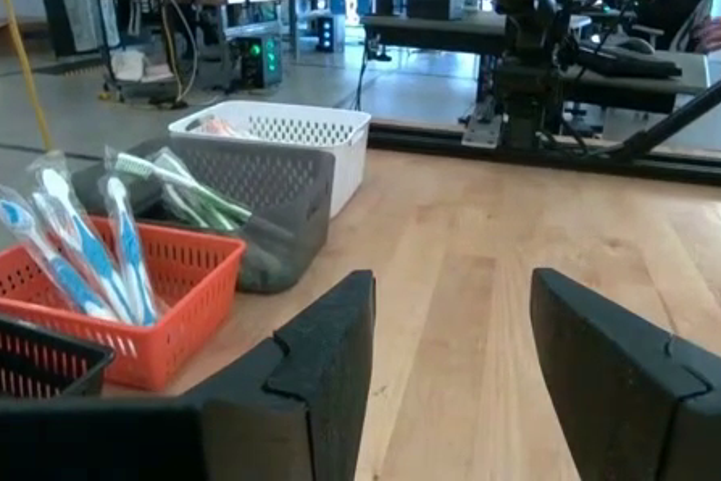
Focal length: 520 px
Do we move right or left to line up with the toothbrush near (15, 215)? left
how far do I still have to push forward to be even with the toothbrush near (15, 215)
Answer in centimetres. 23.9
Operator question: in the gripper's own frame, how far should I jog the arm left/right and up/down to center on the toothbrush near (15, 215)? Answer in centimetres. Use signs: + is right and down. -28.2, 8.2
